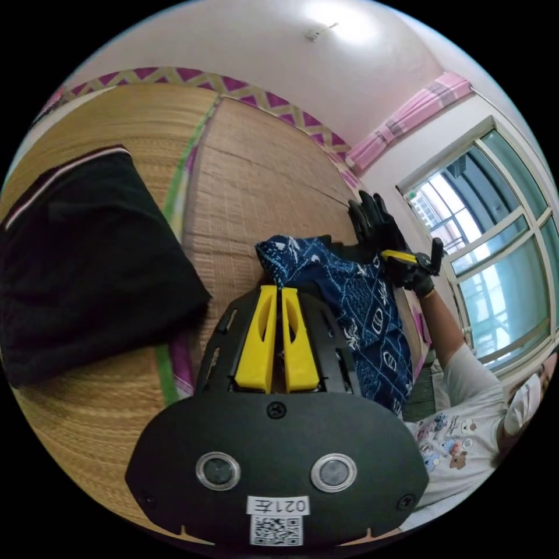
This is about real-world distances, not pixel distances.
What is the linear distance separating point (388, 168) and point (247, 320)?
1.674m

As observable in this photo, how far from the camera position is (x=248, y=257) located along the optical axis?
0.760 feet

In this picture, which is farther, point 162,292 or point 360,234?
point 360,234

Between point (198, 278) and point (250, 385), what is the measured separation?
0.131m

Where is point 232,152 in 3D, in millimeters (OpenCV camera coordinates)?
(-124, -330, 319)

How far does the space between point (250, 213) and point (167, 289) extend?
0.197 metres

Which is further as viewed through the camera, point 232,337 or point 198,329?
point 198,329

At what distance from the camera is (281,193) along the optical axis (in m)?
0.354

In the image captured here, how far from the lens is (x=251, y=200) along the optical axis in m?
0.284

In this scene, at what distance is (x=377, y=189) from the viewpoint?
44.48 inches

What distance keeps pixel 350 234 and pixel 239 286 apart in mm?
422

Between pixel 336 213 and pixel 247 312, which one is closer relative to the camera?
pixel 247 312

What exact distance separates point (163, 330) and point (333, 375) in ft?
0.452

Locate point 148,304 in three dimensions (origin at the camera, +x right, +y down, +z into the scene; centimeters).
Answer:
(-11.3, 1.7, 11.2)

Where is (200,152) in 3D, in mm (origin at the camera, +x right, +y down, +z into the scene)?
(-173, -278, 254)

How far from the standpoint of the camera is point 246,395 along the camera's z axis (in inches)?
1.95

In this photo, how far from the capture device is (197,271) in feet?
0.591

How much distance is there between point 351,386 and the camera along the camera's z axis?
0.058m

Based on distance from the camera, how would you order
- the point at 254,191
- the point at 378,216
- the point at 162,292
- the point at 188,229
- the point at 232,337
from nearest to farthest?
1. the point at 232,337
2. the point at 162,292
3. the point at 188,229
4. the point at 254,191
5. the point at 378,216

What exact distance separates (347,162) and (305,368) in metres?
1.824

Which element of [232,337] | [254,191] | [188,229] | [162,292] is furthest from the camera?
[254,191]

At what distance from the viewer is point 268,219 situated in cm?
28.8

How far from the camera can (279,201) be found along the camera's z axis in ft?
1.091
